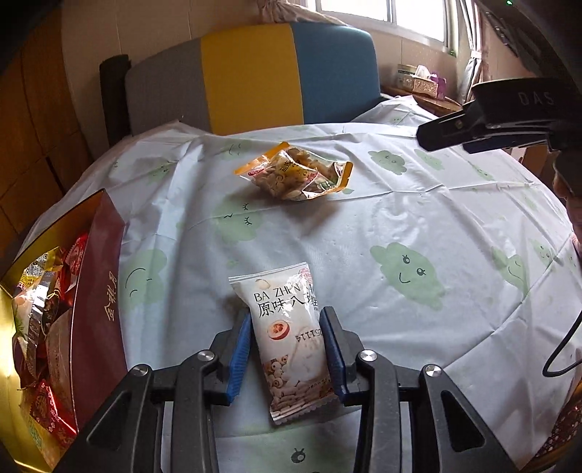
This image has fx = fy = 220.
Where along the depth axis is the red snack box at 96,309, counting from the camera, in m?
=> 0.098 meters
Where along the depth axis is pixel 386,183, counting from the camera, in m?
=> 0.224 meters
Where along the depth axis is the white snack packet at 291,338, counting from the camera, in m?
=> 0.103 meters
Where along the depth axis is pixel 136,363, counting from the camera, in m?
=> 0.107 meters
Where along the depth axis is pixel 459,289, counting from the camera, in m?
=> 0.128 meters
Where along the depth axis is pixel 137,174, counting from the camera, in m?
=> 0.296 meters
